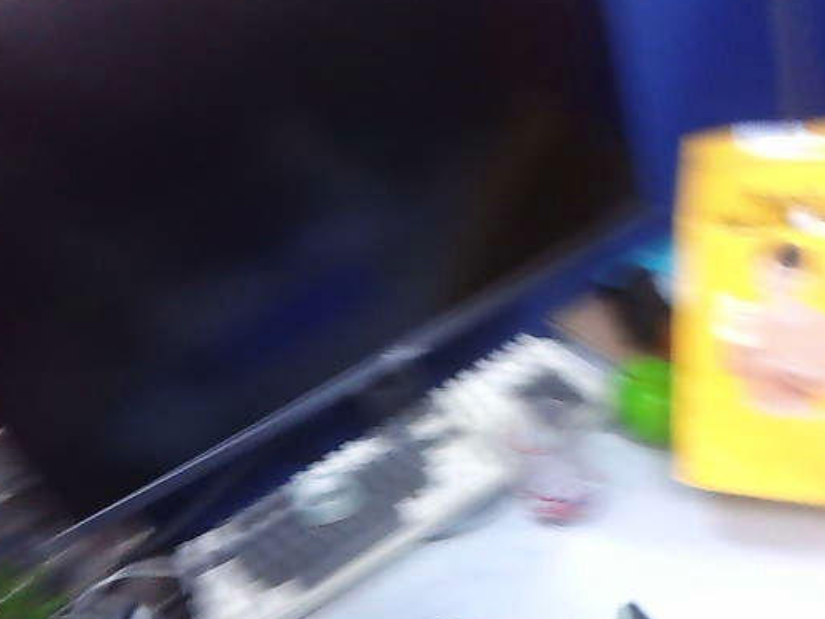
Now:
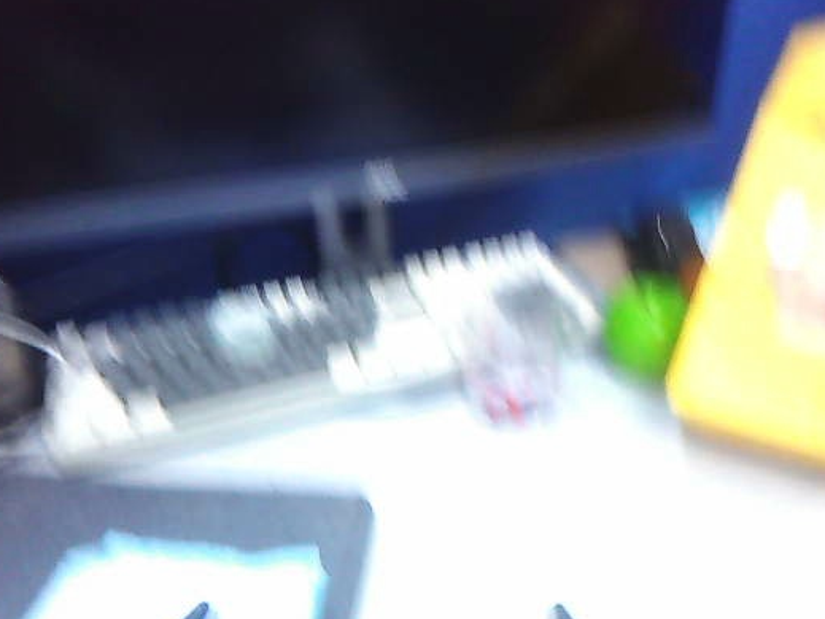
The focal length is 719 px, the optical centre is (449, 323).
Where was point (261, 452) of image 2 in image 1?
[376, 603]
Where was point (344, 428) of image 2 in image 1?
[435, 562]
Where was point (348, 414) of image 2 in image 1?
[435, 546]
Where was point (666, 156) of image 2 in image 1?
hidden
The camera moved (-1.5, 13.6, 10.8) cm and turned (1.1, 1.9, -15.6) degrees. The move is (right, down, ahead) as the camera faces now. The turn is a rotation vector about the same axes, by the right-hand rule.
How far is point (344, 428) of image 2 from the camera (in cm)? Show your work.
Match in image 1: (435, 562)
Lens distortion: small
Corrected for the turn = (435, 562) rotated by (-1.1, -1.9, 15.6) degrees = (345, 562)
Shift in y = 562 - 428 = 134 px
Pixels from centre = 562 - 323 = 239 px
Depth = (focal length * move down - pixels from centre * move ahead) / shift = (719 * 13.6 - 239 * 10.8) / 134 = (9778.4 - 2581.2) / 134 = 7197.2 / 134 = 53.7 cm
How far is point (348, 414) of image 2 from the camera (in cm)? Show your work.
Match in image 1: (435, 546)
Lens distortion: small
Corrected for the turn = (435, 546) rotated by (-1.1, -1.9, 15.6) degrees = (349, 546)
Shift in y = 546 - 414 = 132 px
Pixels from centre = 546 - 323 = 223 px
Depth = (focal length * move down - pixels from centre * move ahead) / shift = (719 * 13.6 - 223 * 10.8) / 132 = (9778.4 - 2408.4) / 132 = 7370 / 132 = 55.8 cm
